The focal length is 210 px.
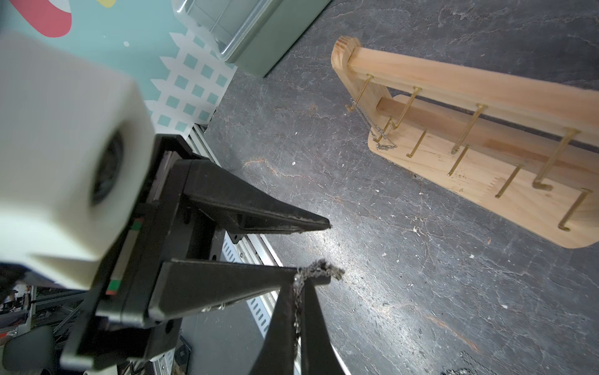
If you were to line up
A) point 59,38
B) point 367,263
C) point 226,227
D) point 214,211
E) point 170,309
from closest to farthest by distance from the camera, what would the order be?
point 170,309, point 214,211, point 226,227, point 367,263, point 59,38

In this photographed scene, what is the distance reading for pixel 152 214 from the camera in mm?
95

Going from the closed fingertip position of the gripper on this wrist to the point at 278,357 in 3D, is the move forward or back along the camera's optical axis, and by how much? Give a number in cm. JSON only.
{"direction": "back", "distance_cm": 3.4}

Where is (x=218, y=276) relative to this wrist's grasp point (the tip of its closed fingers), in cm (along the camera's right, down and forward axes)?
(-3.6, -0.9, 0.2)

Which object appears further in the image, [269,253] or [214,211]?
[269,253]

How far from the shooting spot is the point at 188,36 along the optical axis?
0.542 m

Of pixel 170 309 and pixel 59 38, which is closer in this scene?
pixel 170 309

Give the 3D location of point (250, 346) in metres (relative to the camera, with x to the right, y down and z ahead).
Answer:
(-0.089, 0.314, 0.428)

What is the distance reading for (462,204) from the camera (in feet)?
0.878

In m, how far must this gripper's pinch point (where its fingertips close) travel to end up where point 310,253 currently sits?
0.295

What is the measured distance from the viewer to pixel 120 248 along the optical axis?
92mm

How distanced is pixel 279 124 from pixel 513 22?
37.6cm

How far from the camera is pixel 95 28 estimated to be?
17.27 inches

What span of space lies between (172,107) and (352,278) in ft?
2.091

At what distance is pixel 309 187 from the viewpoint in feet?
1.315

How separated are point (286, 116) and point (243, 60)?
0.464 feet

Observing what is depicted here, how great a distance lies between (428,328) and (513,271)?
11.6 cm

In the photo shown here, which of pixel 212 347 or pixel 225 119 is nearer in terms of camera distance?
pixel 212 347

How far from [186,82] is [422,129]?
2.033ft

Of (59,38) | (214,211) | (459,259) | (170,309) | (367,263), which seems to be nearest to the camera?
(170,309)

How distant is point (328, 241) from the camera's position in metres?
0.363

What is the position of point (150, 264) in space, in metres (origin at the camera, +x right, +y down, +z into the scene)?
(-0.060, 0.032, 0.087)

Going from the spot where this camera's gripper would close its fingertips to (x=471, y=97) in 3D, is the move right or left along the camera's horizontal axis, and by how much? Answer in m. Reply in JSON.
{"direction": "right", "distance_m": 0.111}

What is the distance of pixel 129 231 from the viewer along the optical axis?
0.092 m

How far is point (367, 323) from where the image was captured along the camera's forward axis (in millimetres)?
310

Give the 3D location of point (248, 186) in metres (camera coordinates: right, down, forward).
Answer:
(-0.026, 0.003, 0.119)

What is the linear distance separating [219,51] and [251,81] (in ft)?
0.406
